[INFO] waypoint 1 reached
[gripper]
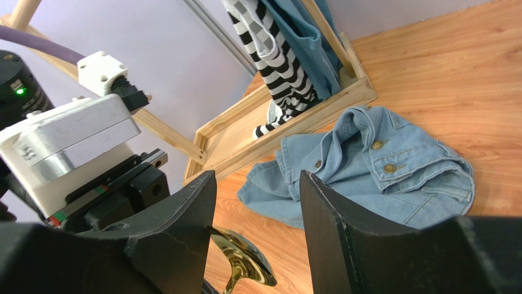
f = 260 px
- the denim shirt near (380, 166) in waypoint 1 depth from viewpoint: 41.0 centimetres
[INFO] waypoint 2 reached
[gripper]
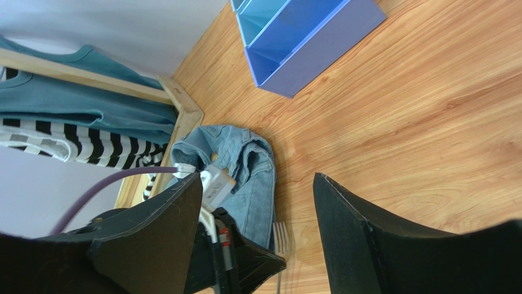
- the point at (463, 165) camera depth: 24.1 centimetres
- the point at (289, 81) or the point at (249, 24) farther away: The point at (249, 24)
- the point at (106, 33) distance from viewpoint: 62.3 centimetres
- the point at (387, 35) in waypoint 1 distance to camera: 63.5 centimetres
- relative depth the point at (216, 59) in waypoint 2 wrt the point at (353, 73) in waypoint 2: 26.9 centimetres
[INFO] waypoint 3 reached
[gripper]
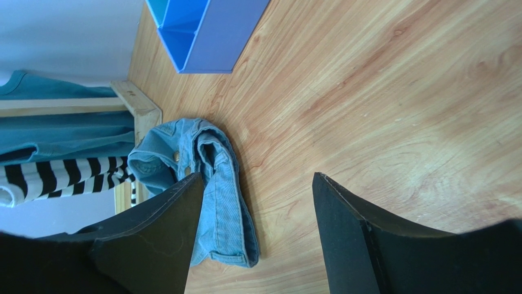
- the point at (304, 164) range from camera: 27.4 centimetres
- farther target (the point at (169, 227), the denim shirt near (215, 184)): The denim shirt near (215, 184)
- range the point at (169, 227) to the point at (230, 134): 28.4 centimetres
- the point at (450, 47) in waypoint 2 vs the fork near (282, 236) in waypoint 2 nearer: The point at (450, 47) in waypoint 2
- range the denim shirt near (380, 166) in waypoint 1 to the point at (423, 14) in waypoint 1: 40.0 centimetres
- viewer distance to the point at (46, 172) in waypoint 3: 44.2 centimetres
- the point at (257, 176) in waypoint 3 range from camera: 33.7 centimetres
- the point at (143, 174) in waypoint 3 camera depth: 45.9 centimetres
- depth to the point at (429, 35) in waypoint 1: 54.4 centimetres
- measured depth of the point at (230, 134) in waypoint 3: 37.3 centimetres
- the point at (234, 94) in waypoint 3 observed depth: 35.1 centimetres
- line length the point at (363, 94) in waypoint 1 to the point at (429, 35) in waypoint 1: 19.3 centimetres
